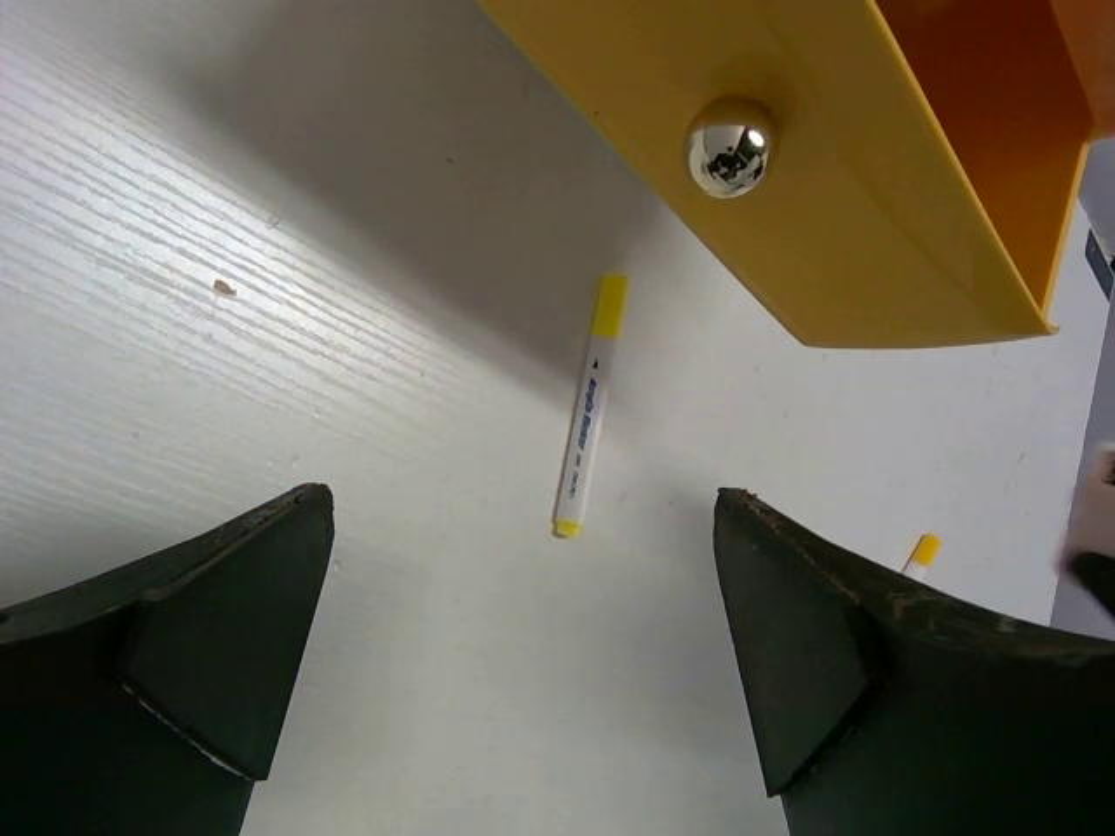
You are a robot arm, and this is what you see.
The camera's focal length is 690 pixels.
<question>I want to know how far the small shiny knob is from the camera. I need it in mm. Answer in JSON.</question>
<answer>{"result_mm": 159}</answer>
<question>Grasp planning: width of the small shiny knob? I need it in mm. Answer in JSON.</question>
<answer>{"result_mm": 20}</answer>
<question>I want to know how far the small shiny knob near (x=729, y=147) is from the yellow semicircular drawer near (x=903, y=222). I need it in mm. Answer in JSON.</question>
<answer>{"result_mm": 53}</answer>
